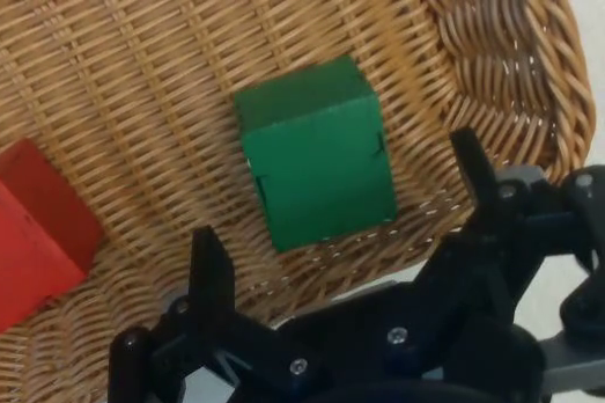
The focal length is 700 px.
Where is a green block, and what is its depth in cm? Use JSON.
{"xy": [318, 153], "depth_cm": 25.2}
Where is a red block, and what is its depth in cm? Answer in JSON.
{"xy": [5, 236], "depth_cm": 25.8}
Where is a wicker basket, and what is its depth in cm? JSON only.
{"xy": [95, 70], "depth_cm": 28.6}
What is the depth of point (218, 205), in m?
0.32
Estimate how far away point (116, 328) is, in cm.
31.5
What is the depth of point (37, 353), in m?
0.32
